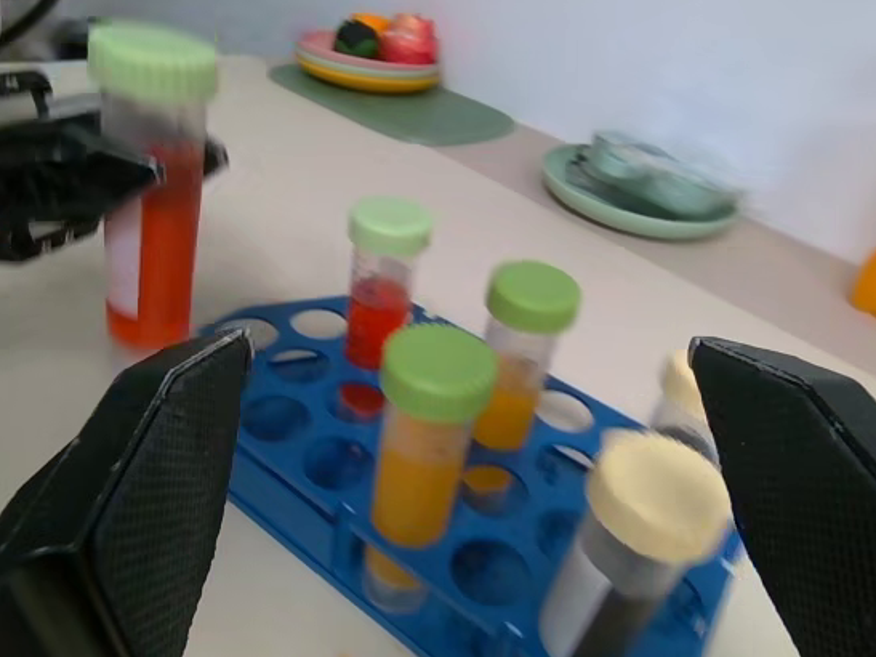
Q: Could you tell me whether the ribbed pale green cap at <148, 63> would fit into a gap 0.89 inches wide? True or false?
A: False
